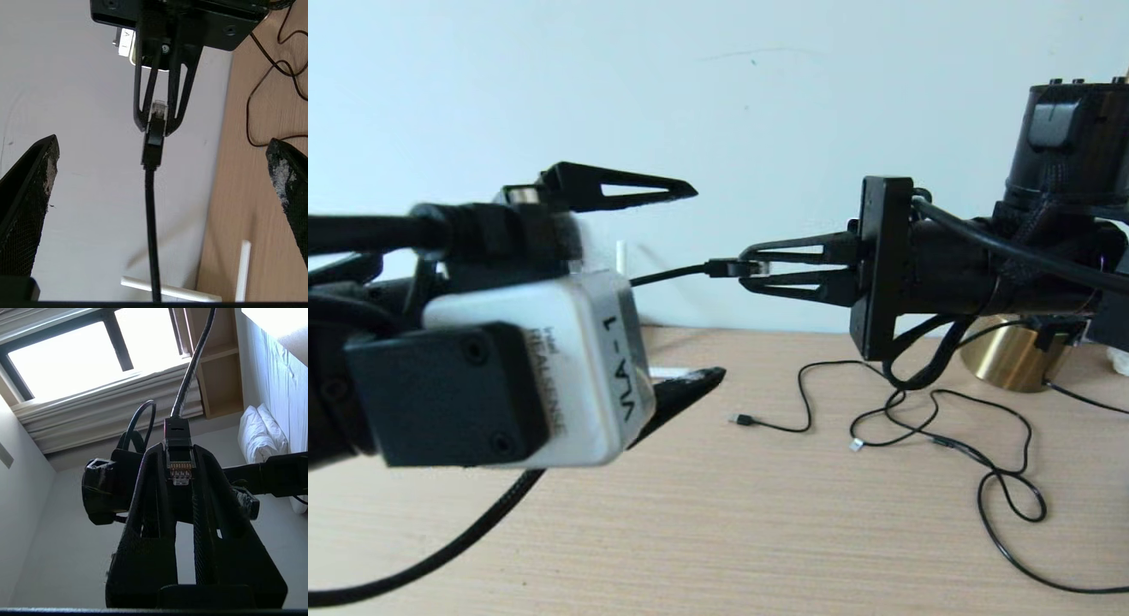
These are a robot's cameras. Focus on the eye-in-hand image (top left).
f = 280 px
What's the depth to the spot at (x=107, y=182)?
In this image, the depth of the spot at (x=107, y=182) is roughly 475 mm.
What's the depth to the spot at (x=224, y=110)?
In this image, the depth of the spot at (x=224, y=110) is roughly 589 mm.
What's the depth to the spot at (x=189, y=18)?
In this image, the depth of the spot at (x=189, y=18) is roughly 181 mm.
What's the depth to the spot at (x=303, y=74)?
In this image, the depth of the spot at (x=303, y=74) is roughly 439 mm.
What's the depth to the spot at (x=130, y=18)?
In this image, the depth of the spot at (x=130, y=18) is roughly 200 mm.
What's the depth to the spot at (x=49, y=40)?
In this image, the depth of the spot at (x=49, y=40) is roughly 456 mm.
